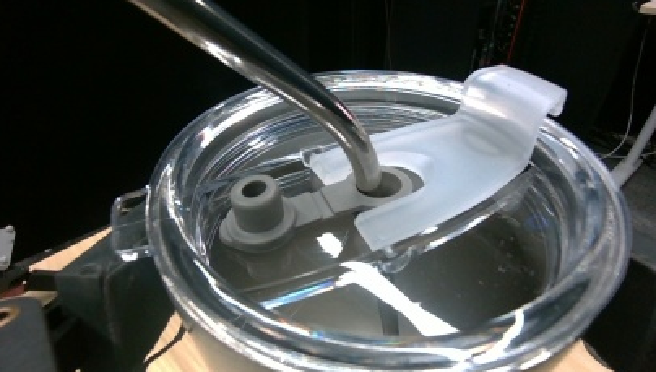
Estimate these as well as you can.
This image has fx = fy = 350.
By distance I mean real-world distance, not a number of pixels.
The spot at x=414, y=62 to the spot at x=572, y=36, how far?
0.68 m
The spot at x=405, y=38 to the spot at x=596, y=78, how far?
0.82 m
The spot at x=591, y=28 to the spot at x=465, y=31, how far?
0.49 m
At what distance from the camera does the spot at x=596, y=78 appear?
1.47 m
How far away does the spot at x=69, y=249 sit from the point where this was shot?
0.47 m
